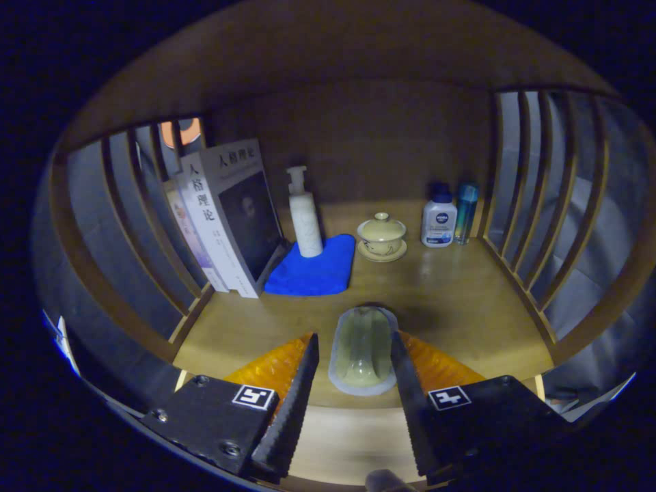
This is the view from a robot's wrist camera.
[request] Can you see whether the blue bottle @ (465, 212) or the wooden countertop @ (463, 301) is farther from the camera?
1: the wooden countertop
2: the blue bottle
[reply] 2
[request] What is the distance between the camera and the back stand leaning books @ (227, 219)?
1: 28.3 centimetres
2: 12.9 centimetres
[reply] 1
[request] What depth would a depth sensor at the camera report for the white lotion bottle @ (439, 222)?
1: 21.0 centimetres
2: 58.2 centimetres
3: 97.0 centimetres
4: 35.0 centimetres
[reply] 4
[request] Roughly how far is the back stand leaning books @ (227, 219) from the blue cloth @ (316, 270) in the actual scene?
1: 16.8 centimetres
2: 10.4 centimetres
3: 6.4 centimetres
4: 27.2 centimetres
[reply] 1
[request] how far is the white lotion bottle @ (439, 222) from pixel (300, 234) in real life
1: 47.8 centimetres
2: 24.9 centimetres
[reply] 2
